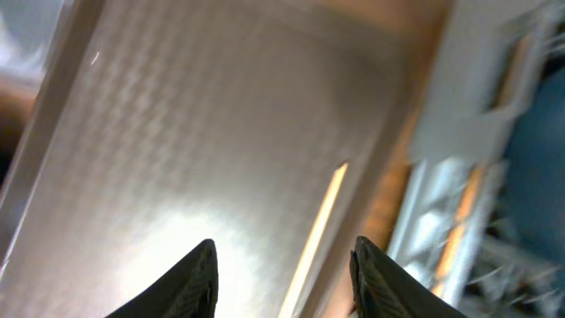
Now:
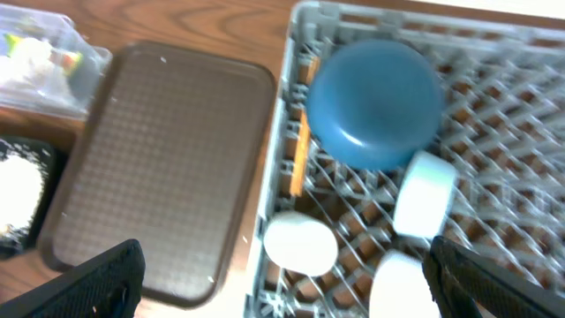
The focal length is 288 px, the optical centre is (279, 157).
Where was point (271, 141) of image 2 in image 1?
[453, 261]
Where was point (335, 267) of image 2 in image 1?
out of view
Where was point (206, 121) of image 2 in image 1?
[272, 132]
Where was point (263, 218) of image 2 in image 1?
out of view
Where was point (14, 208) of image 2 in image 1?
out of view
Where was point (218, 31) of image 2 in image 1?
out of view
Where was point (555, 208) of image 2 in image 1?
out of view
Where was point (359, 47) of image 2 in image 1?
out of view
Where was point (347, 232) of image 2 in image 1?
out of view
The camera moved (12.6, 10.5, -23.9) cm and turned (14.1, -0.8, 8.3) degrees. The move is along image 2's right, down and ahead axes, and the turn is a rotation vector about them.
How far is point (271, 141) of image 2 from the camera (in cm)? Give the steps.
Match in image 1: (453, 261)
Lens distortion: small
With the camera's turn undone = (453, 261) rotated by (-14.1, 0.8, -8.3) degrees = (501, 320)
Parallax in x = 501 - 271 = 230 px
Pixels from centre = 501 - 279 = 222 px
Depth = (focal length × move right - pixels from centre × move ahead) / parallax = (288 × 12.6 - 222 × (-23.9)) / 230 = (3628.8 - (-5305.8)) / 230 = 8934.6 / 230 = 38.8 cm
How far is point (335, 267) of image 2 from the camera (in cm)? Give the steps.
Match in image 1: out of view, so can't triangulate
Depth ≈ 43.5 cm
